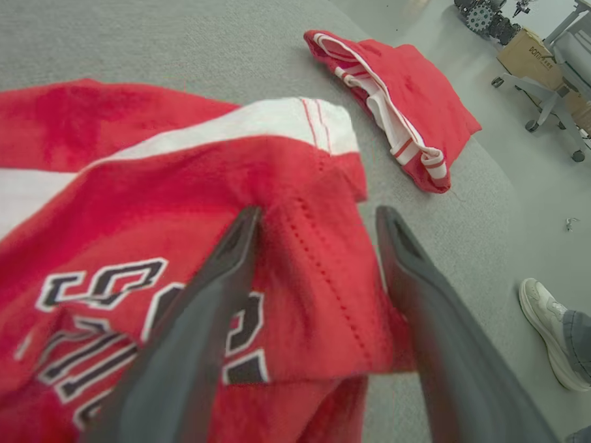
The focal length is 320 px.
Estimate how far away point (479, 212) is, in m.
0.306
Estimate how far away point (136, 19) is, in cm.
21.9
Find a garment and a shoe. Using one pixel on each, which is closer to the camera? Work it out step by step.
Garment: at (400, 86), depth ≈ 29.1 cm
Shoe: at (542, 310), depth ≈ 78.0 cm
Comparison: 29.1 < 78.0
Closer to the camera: garment
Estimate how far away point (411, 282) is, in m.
0.080
